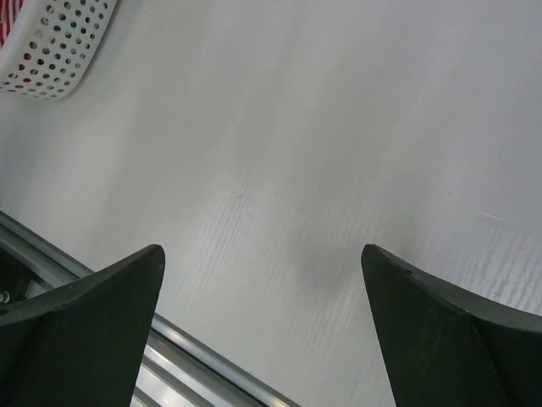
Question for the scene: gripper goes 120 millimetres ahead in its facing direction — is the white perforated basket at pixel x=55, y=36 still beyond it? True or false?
true
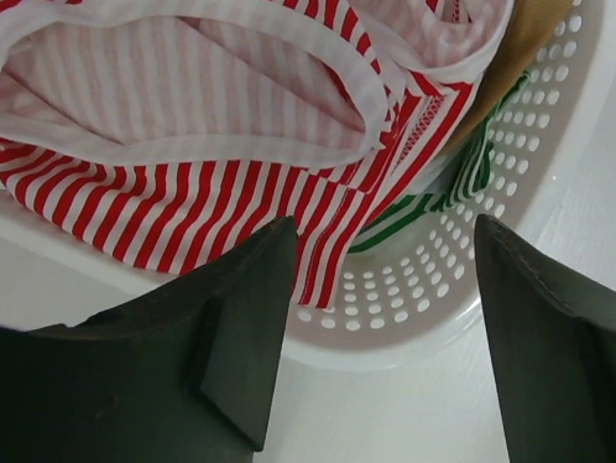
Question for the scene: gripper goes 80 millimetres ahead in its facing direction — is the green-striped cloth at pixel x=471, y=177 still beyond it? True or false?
false
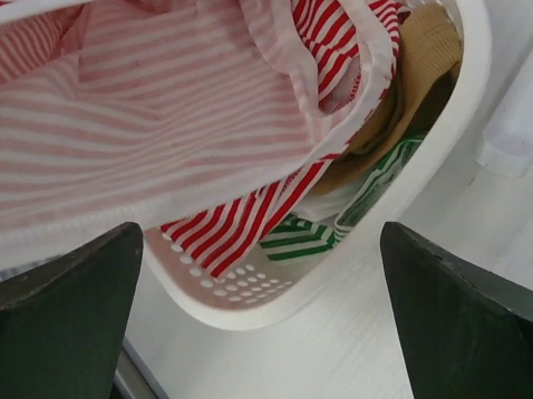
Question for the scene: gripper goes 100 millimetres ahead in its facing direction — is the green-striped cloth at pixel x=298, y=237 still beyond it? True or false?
false
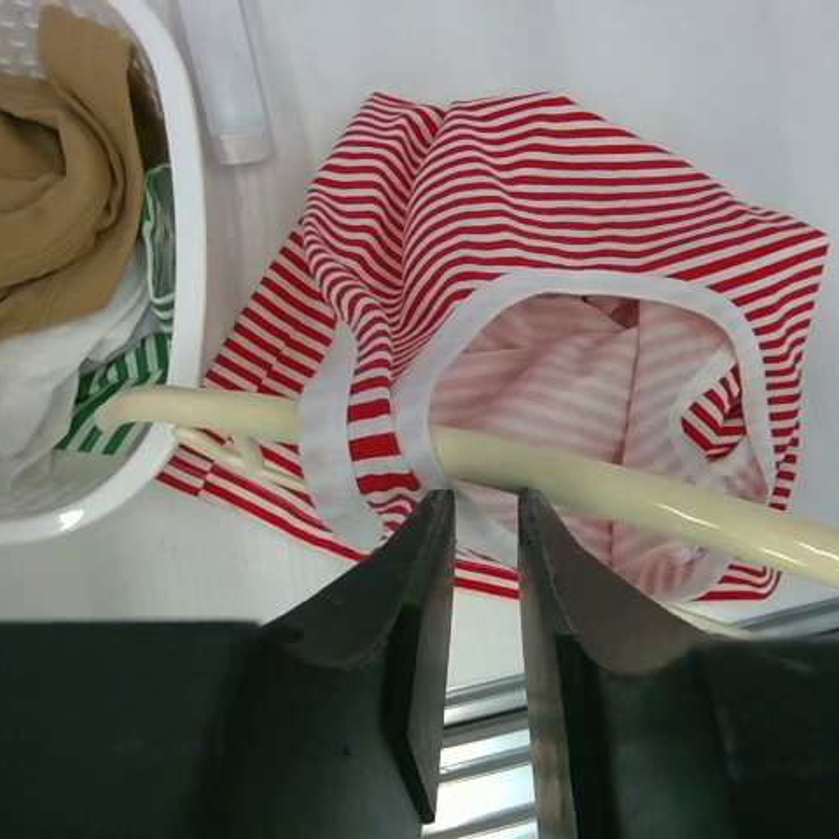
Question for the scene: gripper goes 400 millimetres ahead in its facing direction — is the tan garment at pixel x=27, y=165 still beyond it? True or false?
false
